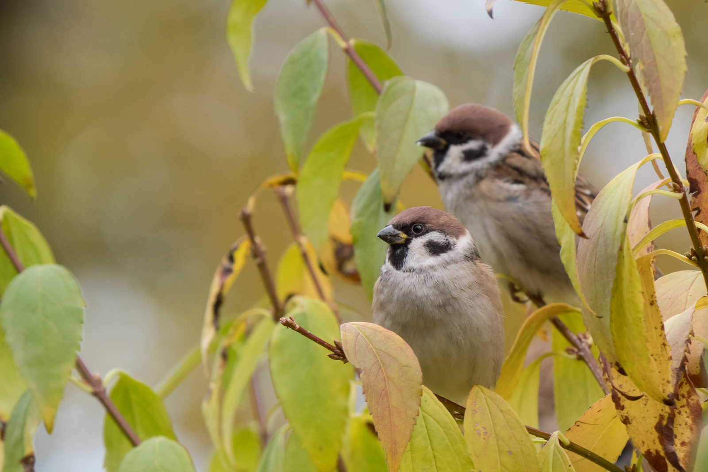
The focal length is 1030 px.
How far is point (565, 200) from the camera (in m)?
0.222
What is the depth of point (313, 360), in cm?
29.0
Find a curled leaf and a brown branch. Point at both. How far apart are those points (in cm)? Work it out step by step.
Curled leaf: at (300, 92), depth ≈ 32.4 cm
Brown branch: at (260, 262), depth ≈ 33.8 cm
Offset in the image plane ≈ 5.6 cm
Depth offset = 33.8 − 32.4 = 1.4 cm
Total distance = √(offset in the image plane² + depth offset²) = √(5.6² + 1.4²) = 5.8 cm
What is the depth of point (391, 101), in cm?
30.6
